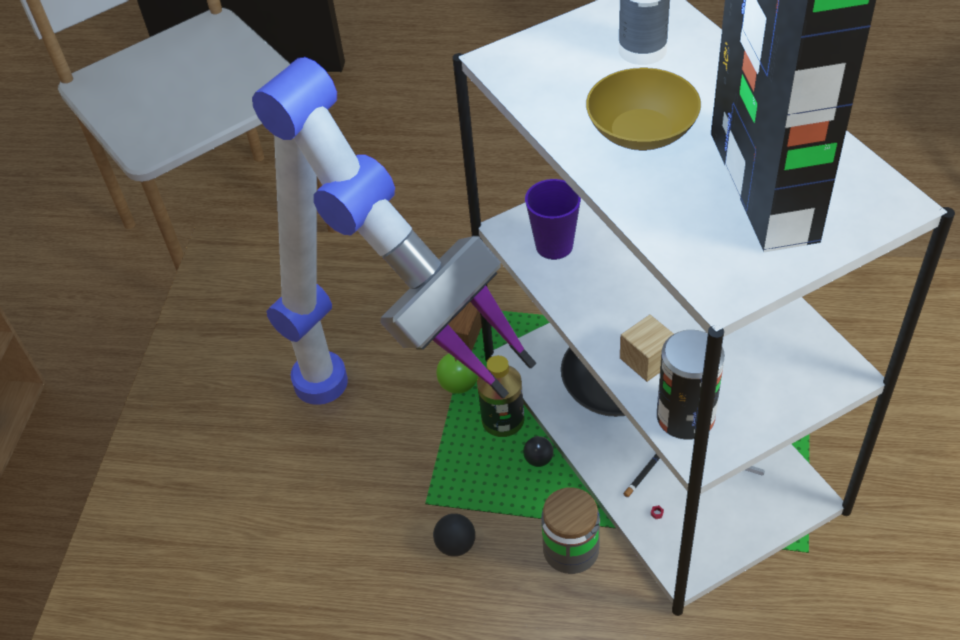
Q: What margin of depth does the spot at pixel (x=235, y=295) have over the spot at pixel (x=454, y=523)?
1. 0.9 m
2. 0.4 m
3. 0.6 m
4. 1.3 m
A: 2
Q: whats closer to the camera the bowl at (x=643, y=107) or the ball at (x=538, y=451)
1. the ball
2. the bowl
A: 2
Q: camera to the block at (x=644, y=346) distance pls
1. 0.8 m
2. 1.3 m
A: 2
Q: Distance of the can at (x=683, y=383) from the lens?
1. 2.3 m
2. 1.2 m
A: 2
